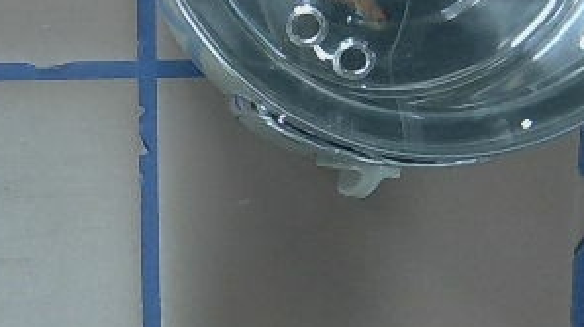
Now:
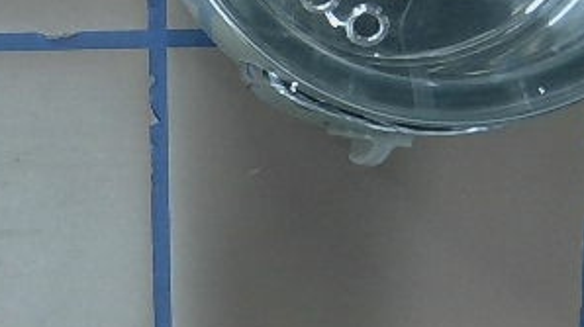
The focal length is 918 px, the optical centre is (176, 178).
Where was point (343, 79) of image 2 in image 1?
[331, 111]
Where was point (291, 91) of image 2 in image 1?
[278, 122]
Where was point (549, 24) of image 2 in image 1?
[535, 58]
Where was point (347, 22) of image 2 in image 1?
[334, 55]
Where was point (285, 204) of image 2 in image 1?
[274, 234]
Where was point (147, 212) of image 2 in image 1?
[137, 242]
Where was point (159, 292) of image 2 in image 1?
[148, 322]
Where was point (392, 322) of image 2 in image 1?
out of view
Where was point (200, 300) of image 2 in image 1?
out of view
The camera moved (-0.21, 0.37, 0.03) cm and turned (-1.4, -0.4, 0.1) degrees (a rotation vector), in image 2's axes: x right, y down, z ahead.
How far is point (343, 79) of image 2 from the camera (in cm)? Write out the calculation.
Same point in image 1: (331, 111)
Lens distortion: small
With the camera's turn undone = (331, 111) rotated by (1.4, 0.4, -0.1) degrees = (338, 88)
Disparity in y = 88 - 79 = 9 px, too small to triangulate
Depth: about 35.9 cm
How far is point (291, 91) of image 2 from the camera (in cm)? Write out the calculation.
Same point in image 1: (278, 122)
Lens distortion: small
With the camera's turn undone = (278, 122) rotated by (1.4, 0.4, -0.1) degrees = (285, 99)
Disparity in y = 99 - 91 = 8 px, too small to triangulate
Depth: about 36.7 cm
